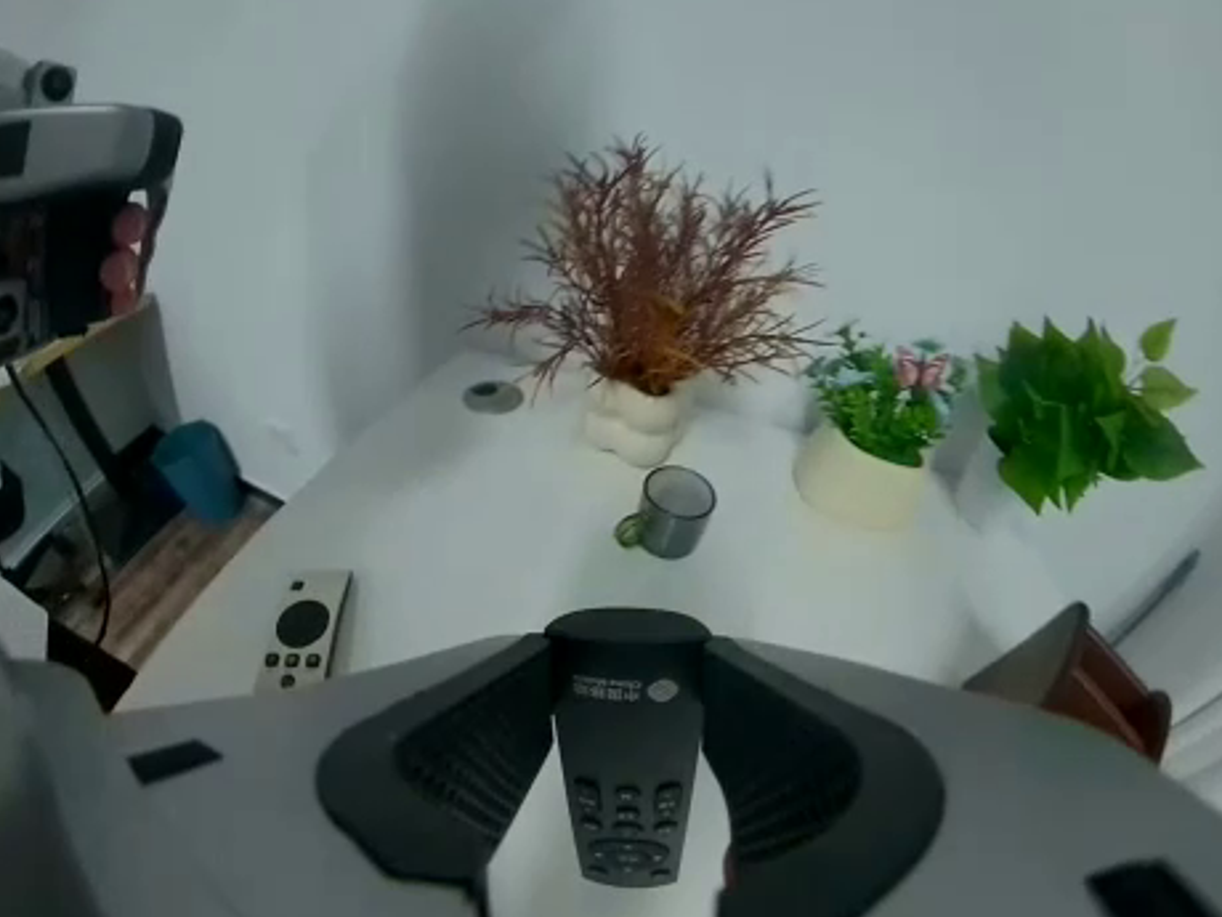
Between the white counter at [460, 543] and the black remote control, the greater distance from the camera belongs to the white counter.
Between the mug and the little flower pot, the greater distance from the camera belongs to the little flower pot.
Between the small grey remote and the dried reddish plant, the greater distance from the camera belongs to the dried reddish plant.
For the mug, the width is 5.3cm.
